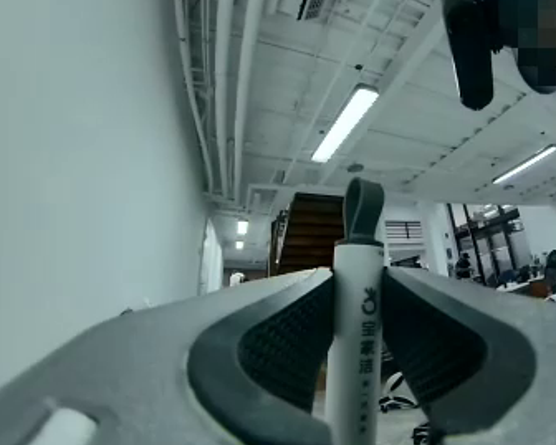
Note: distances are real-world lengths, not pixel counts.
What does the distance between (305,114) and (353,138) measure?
583 millimetres

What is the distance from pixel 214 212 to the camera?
4.580 m

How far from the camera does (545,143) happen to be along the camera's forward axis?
232.7 centimetres

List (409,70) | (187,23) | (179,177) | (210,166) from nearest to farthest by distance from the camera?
1. (187,23)
2. (409,70)
3. (179,177)
4. (210,166)

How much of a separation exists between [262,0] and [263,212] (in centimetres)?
379.8

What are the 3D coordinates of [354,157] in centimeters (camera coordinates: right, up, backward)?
(102.0, 85.6, -322.0)

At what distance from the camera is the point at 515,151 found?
2.645 meters

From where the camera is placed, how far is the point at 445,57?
1425 mm

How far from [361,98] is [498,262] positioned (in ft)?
16.748

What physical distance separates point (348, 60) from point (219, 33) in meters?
1.019

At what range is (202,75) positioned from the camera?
1748 millimetres

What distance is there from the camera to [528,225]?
3.870 m

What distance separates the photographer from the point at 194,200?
10.924ft

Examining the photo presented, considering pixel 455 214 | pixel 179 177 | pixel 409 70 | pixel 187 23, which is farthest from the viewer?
pixel 455 214

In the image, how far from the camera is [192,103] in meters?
1.849

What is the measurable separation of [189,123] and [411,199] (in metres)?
3.571

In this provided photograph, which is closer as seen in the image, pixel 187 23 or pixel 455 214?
pixel 187 23

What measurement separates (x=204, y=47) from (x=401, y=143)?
2493mm

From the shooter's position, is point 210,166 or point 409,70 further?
point 210,166

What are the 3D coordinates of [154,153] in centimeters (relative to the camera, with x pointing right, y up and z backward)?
(-86.4, 42.9, -171.2)

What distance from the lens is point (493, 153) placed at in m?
2.767

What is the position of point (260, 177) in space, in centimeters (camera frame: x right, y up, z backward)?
(-28.3, 68.1, -398.4)
